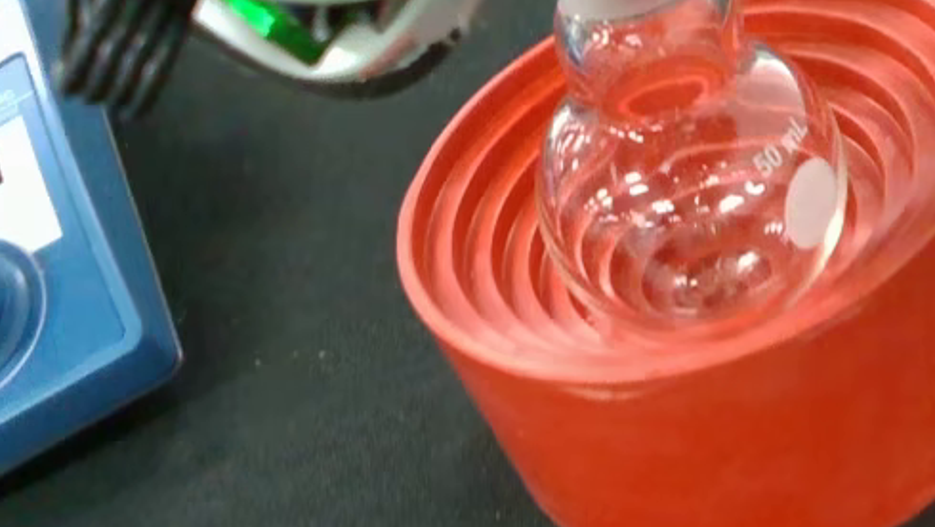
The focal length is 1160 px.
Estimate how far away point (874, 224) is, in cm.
17.3
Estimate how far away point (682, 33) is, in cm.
16.3
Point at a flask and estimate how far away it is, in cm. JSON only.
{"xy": [691, 172], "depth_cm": 17.1}
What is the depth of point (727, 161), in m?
0.170
